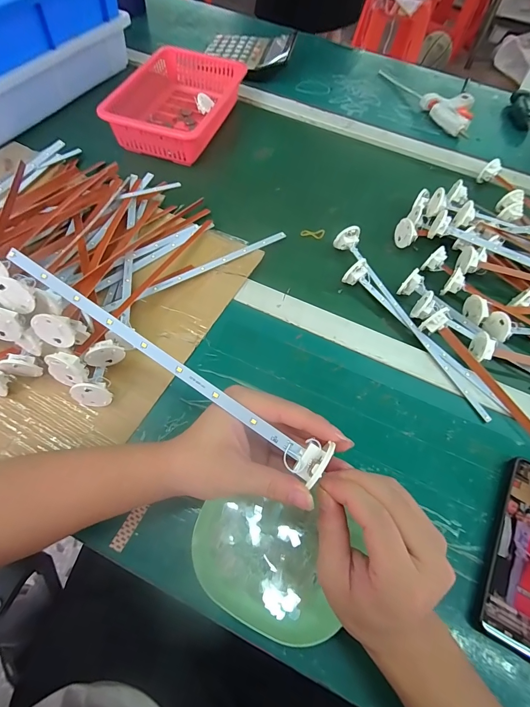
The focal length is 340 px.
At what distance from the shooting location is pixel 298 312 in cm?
43.5

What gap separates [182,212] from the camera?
0.492 metres

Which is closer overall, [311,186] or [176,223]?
[176,223]

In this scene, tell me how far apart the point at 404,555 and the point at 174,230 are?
1.493ft

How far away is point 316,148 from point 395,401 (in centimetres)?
48.5

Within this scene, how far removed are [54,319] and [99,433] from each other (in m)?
0.121

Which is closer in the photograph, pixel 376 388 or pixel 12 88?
pixel 376 388

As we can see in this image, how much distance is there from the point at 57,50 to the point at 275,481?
2.485 feet

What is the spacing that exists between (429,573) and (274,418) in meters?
0.127

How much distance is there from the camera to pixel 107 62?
2.172 ft

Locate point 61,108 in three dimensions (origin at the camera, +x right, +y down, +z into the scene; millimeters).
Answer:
(-371, -444, 629)

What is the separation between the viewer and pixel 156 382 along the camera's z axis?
1.229ft

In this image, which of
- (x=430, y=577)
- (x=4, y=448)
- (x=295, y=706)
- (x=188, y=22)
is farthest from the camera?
(x=188, y=22)

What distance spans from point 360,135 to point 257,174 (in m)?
0.225

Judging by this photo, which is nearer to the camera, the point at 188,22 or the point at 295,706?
the point at 295,706

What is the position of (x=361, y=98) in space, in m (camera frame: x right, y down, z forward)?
(0.194, -0.512, 0.719)

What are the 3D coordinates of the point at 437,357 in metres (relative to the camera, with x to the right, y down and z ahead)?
(0.205, 0.006, 0.419)

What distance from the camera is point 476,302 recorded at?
44.1 centimetres

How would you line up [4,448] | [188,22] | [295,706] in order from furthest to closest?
[188,22] > [295,706] > [4,448]

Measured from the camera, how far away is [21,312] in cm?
32.0

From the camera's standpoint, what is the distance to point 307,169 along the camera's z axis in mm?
602

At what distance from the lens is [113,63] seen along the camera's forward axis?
2.226 feet

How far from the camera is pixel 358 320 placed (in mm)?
451
